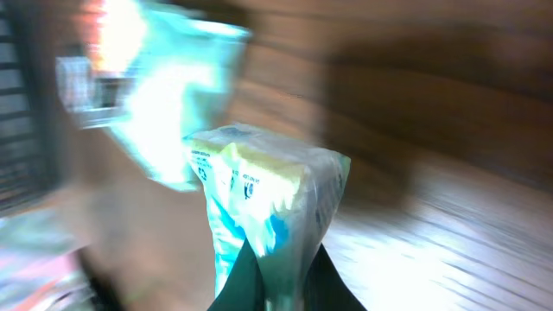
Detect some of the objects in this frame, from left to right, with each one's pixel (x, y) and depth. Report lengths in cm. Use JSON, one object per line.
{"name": "black basket", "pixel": [28, 171], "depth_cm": 46.5}
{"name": "light blue plastic packet", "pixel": [185, 68], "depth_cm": 14.1}
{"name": "light blue plastic packet", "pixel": [282, 193], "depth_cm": 7.2}

